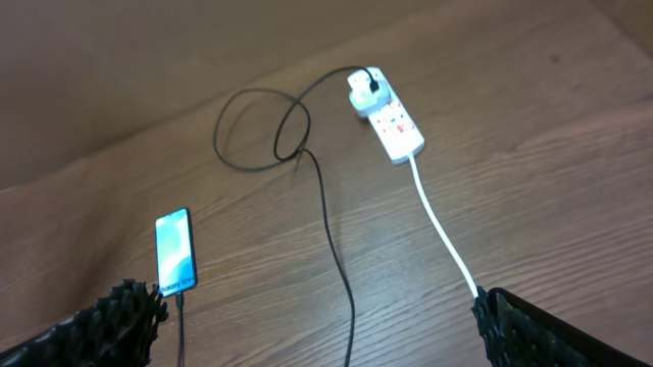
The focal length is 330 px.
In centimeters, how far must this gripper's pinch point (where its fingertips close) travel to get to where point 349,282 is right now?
44.0

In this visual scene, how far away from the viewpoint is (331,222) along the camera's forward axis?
22.16 inches

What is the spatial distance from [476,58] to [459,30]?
0.081m

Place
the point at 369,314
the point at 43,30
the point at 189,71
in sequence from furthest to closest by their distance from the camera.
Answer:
the point at 189,71 → the point at 43,30 → the point at 369,314

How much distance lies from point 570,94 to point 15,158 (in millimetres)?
1178

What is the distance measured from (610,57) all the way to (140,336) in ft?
2.416

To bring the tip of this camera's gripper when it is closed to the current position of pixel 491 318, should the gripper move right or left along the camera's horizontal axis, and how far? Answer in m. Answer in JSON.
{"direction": "right", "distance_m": 0.047}

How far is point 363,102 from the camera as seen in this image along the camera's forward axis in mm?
580

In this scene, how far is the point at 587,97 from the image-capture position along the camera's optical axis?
0.528m

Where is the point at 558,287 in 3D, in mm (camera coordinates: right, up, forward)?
(313, -142, 437)

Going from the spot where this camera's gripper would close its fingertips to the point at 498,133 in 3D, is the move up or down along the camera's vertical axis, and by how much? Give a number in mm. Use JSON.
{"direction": "up", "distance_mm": 115}

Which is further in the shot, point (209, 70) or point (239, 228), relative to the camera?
point (209, 70)

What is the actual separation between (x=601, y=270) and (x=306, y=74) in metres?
0.602

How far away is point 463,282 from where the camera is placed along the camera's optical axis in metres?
0.472

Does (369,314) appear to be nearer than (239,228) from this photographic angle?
Yes

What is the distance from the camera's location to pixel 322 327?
1.640ft

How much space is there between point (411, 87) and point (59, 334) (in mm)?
640

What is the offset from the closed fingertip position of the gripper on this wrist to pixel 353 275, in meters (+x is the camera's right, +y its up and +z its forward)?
(0.047, -0.112, 0.423)

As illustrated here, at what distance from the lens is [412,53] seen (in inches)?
25.92

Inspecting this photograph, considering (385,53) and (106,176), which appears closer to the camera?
(385,53)

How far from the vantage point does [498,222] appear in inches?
19.30

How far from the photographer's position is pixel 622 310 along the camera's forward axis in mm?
410

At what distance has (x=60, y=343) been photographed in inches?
2.42

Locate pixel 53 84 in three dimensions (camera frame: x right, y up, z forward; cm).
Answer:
(-52.7, 19.1, 64.1)

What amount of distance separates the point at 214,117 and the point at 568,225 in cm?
68.1

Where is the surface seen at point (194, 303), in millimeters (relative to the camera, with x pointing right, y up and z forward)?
(-224, -211, 572)

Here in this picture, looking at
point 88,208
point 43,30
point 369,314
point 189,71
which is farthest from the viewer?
point 88,208
